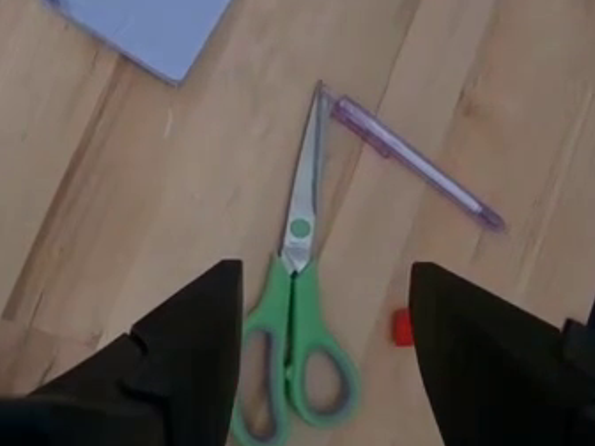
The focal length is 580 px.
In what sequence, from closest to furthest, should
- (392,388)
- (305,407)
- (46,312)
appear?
1. (46,312)
2. (305,407)
3. (392,388)

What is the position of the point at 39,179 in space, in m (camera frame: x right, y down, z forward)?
(-0.122, -0.021, 0.267)

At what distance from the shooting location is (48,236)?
0.27m

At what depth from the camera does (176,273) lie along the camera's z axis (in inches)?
11.54

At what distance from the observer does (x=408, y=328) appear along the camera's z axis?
1.111 feet

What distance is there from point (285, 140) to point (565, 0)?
8.51 inches

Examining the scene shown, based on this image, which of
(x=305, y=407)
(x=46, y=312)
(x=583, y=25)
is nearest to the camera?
(x=46, y=312)

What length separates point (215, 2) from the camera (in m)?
0.29

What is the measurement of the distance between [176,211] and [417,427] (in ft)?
0.64

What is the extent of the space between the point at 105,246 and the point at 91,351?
0.05 metres

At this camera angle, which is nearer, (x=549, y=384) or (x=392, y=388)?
(x=549, y=384)

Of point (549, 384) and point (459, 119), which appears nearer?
point (549, 384)

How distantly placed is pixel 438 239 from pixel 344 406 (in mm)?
111

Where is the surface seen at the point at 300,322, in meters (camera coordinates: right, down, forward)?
(0.001, 0.053, 0.310)

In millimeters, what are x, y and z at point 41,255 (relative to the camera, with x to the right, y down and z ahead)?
(-122, 16, 269)

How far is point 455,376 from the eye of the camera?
0.09m

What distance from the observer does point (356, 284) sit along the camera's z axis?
0.33 m

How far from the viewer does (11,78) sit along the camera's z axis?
25.9 centimetres

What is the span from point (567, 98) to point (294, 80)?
0.19m

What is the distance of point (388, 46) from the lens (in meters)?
0.33

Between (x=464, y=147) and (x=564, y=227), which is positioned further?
(x=564, y=227)

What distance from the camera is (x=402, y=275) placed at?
13.41 inches

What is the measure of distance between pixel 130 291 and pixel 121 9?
0.14 m
